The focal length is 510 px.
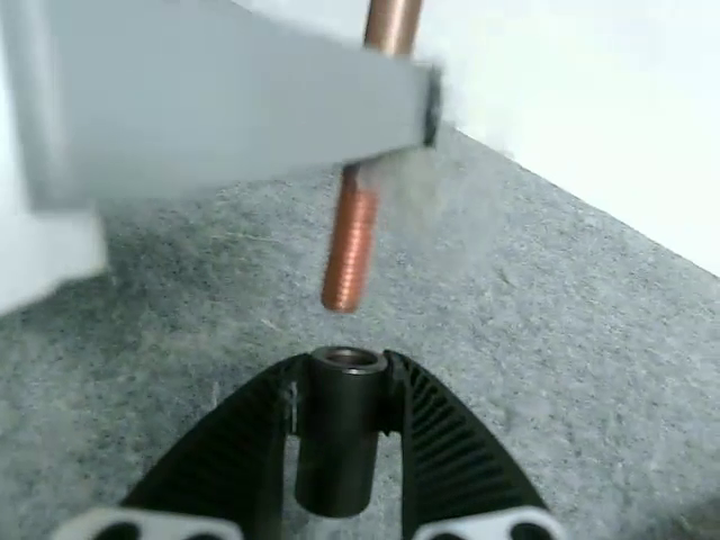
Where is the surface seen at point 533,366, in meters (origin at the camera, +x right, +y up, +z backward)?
(0.089, -0.054, -0.284)

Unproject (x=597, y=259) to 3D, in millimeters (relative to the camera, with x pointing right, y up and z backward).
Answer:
(169, 8, -383)

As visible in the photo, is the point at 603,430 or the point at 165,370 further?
the point at 603,430

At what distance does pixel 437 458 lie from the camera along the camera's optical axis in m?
0.091

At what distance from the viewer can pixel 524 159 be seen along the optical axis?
0.466m

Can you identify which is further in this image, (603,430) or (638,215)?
(638,215)

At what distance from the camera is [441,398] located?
0.343 ft

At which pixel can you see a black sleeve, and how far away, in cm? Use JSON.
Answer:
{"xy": [338, 433], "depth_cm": 11.0}

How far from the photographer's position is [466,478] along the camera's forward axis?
0.282ft

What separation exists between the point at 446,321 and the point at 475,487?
21.1 centimetres

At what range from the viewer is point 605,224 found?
1.390 feet

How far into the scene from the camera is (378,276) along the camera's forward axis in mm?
307

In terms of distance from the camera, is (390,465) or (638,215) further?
(638,215)

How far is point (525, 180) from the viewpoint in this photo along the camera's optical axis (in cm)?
44.8

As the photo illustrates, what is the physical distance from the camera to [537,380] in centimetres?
27.6

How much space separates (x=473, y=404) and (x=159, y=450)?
145 millimetres

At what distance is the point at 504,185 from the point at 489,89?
9.5 centimetres

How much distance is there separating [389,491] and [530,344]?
0.129 m
